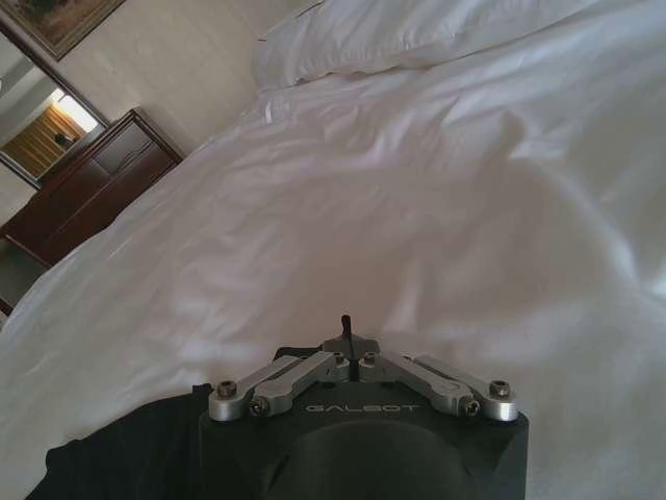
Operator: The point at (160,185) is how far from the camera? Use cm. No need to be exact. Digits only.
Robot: 121
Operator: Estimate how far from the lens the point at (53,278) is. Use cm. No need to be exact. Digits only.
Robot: 116
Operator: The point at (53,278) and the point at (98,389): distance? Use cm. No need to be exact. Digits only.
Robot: 91
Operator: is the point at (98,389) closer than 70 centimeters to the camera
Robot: Yes.
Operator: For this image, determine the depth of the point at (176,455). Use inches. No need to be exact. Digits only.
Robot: 11
